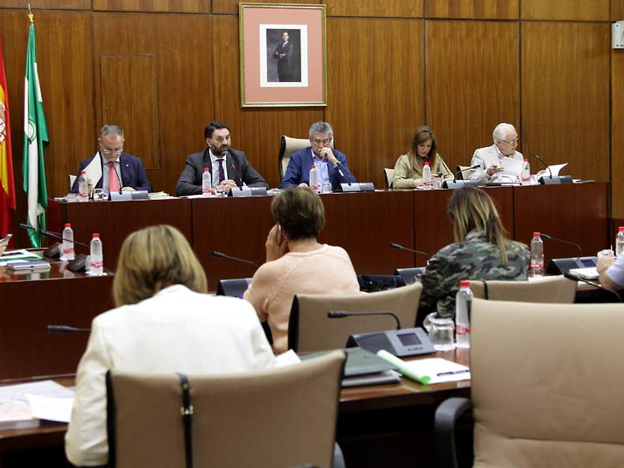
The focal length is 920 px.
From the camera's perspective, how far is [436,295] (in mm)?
3547

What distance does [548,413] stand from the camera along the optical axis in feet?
7.61

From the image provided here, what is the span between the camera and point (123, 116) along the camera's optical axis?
739cm

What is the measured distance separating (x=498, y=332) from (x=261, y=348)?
2.09 feet

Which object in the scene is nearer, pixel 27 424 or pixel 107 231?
pixel 27 424

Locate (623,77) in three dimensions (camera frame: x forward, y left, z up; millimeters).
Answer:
(8933, -3016, 1516)

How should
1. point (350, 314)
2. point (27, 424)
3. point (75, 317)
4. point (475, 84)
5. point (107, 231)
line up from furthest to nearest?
1. point (475, 84)
2. point (107, 231)
3. point (75, 317)
4. point (350, 314)
5. point (27, 424)

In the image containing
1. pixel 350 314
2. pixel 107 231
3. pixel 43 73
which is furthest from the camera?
pixel 43 73

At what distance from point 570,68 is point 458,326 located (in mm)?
6391

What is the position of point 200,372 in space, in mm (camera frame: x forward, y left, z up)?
(1992, 242, -301)

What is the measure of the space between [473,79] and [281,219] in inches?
211

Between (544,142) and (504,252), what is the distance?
5.43m

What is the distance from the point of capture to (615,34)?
8831mm

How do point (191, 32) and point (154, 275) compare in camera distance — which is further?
point (191, 32)

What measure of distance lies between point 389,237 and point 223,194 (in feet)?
3.94

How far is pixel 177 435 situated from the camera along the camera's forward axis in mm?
1871

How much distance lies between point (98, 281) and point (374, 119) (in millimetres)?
4040

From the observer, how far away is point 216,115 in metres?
7.69

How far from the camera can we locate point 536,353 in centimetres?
232

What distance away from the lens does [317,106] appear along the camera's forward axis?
7.96m

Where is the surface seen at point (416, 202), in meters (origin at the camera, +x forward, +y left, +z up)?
(6.46, -0.73, 0.22)

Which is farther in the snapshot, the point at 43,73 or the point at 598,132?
the point at 598,132

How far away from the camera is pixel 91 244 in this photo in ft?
15.5
